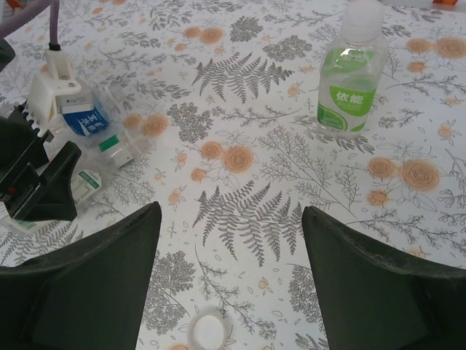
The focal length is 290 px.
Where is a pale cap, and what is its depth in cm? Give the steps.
Location: (362, 16)
Endpoints: (341, 21), (381, 21)
Size in the image = 381 - 341 = 40 px
Actual size ~ 3.1 cm
Depth = focal length * actual size / size in the image = 290 * 3.1 / 40 = 22.5 cm
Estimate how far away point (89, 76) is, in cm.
51.8
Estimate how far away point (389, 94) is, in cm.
37.8
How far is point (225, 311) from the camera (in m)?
0.307
